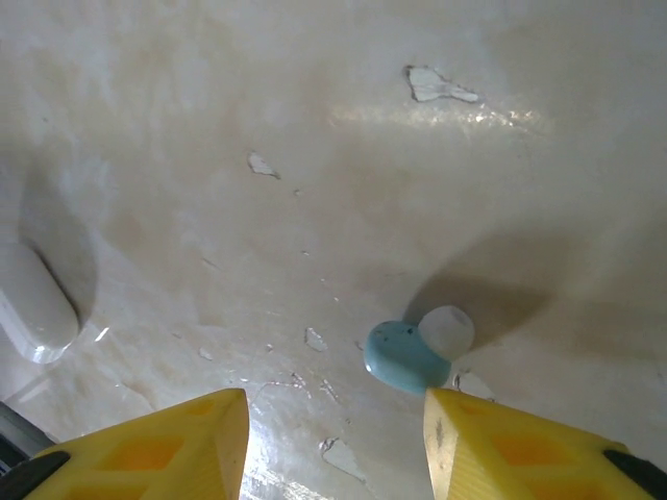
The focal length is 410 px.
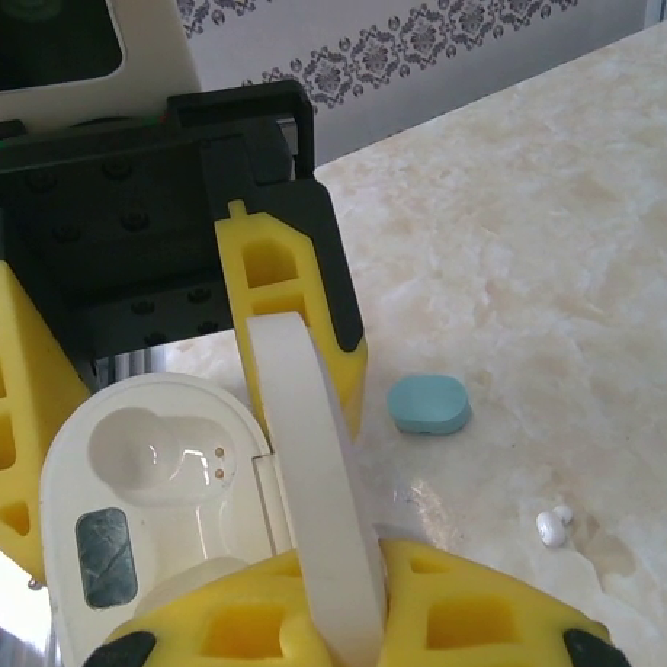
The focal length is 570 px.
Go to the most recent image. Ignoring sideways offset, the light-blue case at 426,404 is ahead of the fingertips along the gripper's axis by 0.287 meters.
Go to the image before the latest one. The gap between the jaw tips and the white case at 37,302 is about 0.171 meters.
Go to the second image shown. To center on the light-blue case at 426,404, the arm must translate right.
